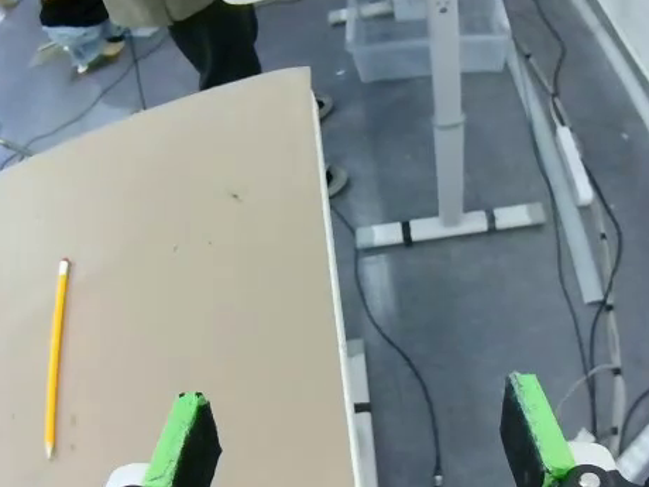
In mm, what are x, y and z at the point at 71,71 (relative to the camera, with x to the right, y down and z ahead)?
(-1266, -872, 2252)

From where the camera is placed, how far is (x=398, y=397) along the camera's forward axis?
45.81 inches

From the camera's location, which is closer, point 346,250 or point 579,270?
point 579,270

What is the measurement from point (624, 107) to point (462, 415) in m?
1.091

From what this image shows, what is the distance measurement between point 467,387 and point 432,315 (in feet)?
0.664

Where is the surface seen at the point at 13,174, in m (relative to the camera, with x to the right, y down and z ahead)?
(-0.372, -0.087, 0.531)

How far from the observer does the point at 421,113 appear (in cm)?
156.5

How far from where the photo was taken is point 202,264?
399 mm

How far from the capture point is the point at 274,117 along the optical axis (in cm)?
45.5

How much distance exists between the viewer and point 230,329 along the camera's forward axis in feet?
1.201

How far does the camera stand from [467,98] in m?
1.554

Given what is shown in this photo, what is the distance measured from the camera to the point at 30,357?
1.313ft

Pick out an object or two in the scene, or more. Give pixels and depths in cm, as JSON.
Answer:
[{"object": "orange pencil", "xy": [55, 355], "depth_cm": 39.1}, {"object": "white table leg", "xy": [449, 112], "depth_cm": 92.9}]

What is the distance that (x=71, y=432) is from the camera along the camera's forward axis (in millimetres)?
357

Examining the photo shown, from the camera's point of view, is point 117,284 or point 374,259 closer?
point 117,284

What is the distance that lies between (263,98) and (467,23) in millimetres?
1437

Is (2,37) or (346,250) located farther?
(2,37)

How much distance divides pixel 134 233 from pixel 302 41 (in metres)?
1.640
